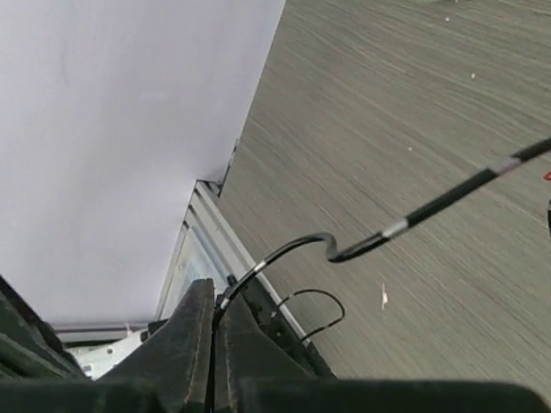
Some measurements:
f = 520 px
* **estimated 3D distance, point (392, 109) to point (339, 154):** 7.3 centimetres.
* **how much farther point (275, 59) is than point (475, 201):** 23.3 centimetres.
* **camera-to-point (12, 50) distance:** 56.5 centimetres.
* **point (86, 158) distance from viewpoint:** 67.4 centimetres.
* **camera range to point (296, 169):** 56.5 centimetres.
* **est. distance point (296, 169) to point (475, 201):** 22.2 centimetres.
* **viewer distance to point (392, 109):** 45.5 centimetres.
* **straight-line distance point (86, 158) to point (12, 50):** 16.4 centimetres.
